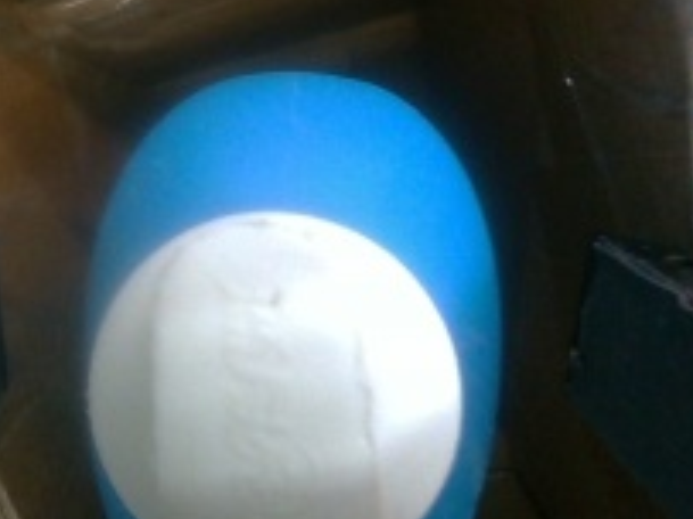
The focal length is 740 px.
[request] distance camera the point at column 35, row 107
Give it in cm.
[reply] 13.7
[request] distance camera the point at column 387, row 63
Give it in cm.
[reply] 24.5
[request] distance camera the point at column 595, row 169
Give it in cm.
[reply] 12.1
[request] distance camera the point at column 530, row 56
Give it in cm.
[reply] 13.8
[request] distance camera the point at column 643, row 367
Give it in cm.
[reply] 8.5
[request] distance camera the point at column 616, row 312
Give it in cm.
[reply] 8.8
